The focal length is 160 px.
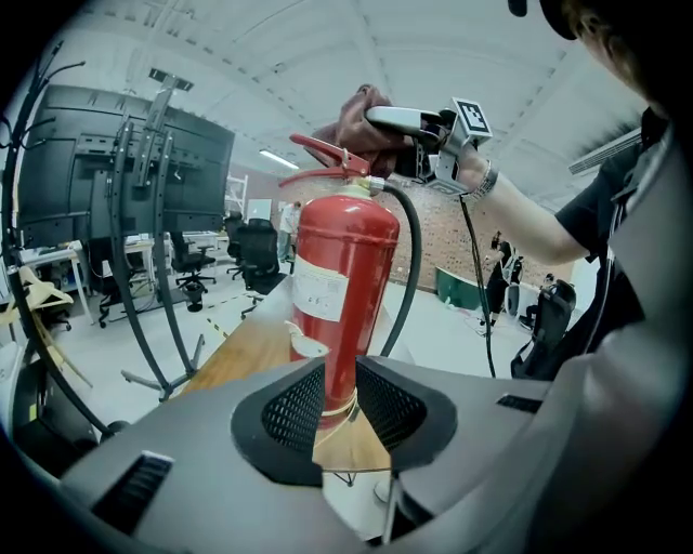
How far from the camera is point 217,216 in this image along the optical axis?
0.885 meters

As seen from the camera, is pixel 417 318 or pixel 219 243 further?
pixel 219 243

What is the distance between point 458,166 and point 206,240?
329.3 centimetres

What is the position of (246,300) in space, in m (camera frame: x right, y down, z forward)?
(-1.268, 0.393, 1.985)

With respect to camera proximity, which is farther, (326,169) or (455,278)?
(455,278)

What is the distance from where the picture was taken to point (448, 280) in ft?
9.772

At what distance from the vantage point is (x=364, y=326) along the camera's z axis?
0.189 meters

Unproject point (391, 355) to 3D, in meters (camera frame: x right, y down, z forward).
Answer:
(0.163, 0.277, 0.488)

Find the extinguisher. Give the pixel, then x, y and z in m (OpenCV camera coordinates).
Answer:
[340, 271], at (-0.001, 0.000, 0.160)

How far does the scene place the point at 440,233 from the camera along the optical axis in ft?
11.025

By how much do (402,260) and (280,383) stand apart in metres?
3.963

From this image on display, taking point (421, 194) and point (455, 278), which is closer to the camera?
point (455, 278)

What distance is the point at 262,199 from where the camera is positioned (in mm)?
4712

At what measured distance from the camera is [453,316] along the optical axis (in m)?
2.512

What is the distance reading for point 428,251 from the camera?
3513 millimetres

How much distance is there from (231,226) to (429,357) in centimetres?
330.7

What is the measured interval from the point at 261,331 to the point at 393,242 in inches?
20.24

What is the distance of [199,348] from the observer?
102.5 centimetres
